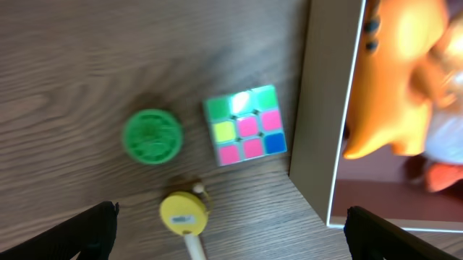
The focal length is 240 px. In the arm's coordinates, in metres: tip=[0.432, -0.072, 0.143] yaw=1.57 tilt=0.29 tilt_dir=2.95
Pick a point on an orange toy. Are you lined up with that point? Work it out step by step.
Orange toy: at (401, 78)
Going straight down, the gripper lands at: (224, 152)
Error right in the picture: about 0.142 m
Error up in the picture: about 0.061 m
Picture right, in the arm's axes = (cos(yaw), sin(yaw)) = (cos(1.57), sin(1.57)) = (0.001, 1.000)
Picture up, in the arm's axes = (-sin(yaw), cos(yaw)) = (-1.000, 0.001)
Move = error right * picture right + error up * picture up = 0.142 * (0.001, 1.000) + 0.061 * (-1.000, 0.001) = (-0.061, 0.142) m
Target = tip + move = (0.432, -0.072) + (-0.061, 0.142) = (0.371, 0.070) m
Length of the move = sqrt((-0.061)^2 + 0.142^2) = 0.155 m
Lined up (within 0.02 m)? 0.155 >= 0.02, so no
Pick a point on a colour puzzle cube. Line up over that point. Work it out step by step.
Colour puzzle cube: at (243, 115)
Going straight down, the gripper lands at: (224, 152)
Error right in the picture: about 0.015 m
Error up in the picture: about 0.030 m
Picture right, in the arm's axes = (cos(yaw), sin(yaw)) = (cos(1.57), sin(1.57)) = (0.001, 1.000)
Picture up, in the arm's axes = (-sin(yaw), cos(yaw)) = (-1.000, 0.001)
Move = error right * picture right + error up * picture up = 0.015 * (0.001, 1.000) + 0.030 * (-1.000, 0.001) = (-0.030, 0.015) m
Target = tip + move = (0.432, -0.072) + (-0.030, 0.015) = (0.402, -0.057) m
Length of the move = sqrt((-0.030)^2 + 0.015^2) = 0.034 m
Lined up already (within 0.02 m)? 0.034 >= 0.02, so no
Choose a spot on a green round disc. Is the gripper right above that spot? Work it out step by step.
Green round disc: at (152, 136)
Going straight down, the gripper lands at: (224, 152)
Error right in the picture: about -0.066 m
Error up in the picture: about 0.007 m
Picture right, in the arm's axes = (cos(yaw), sin(yaw)) = (cos(1.57), sin(1.57)) = (0.001, 1.000)
Picture up, in the arm's axes = (-sin(yaw), cos(yaw)) = (-1.000, 0.001)
Move = error right * picture right + error up * picture up = -0.066 * (0.001, 1.000) + 0.007 * (-1.000, 0.001) = (-0.007, -0.066) m
Target = tip + move = (0.432, -0.072) + (-0.007, -0.066) = (0.425, -0.138) m
Length of the move = sqrt((-0.007)^2 + (-0.066)^2) = 0.066 m
Lined up (within 0.02 m)? 0.066 >= 0.02, so no
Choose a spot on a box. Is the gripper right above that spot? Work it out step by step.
Box: at (340, 183)
Going straight down, the gripper lands at: (224, 152)
Error right in the picture: about 0.125 m
Error up in the picture: about -0.048 m
Picture right, in the arm's axes = (cos(yaw), sin(yaw)) = (cos(1.57), sin(1.57)) = (0.001, 1.000)
Picture up, in the arm's axes = (-sin(yaw), cos(yaw)) = (-1.000, 0.001)
Move = error right * picture right + error up * picture up = 0.125 * (0.001, 1.000) + (-0.048) * (-1.000, 0.001) = (0.048, 0.125) m
Target = tip + move = (0.432, -0.072) + (0.048, 0.125) = (0.480, 0.053) m
Length of the move = sqrt(0.048^2 + 0.125^2) = 0.134 m
Lined up (within 0.02 m)? 0.134 >= 0.02, so no
